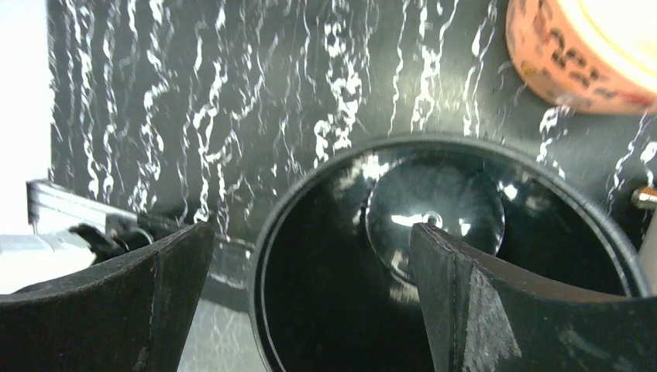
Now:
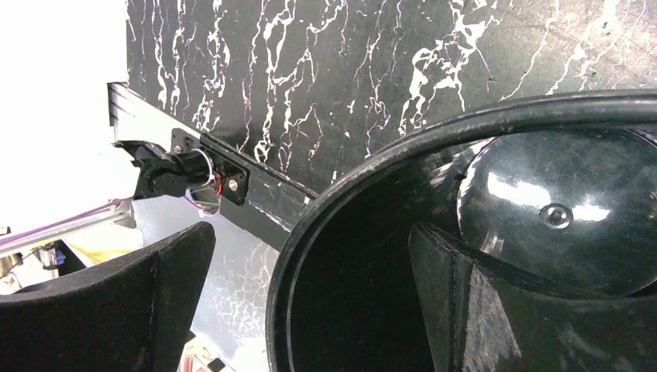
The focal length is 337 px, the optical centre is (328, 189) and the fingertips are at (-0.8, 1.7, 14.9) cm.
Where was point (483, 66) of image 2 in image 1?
[362, 130]
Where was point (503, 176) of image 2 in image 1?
[392, 201]
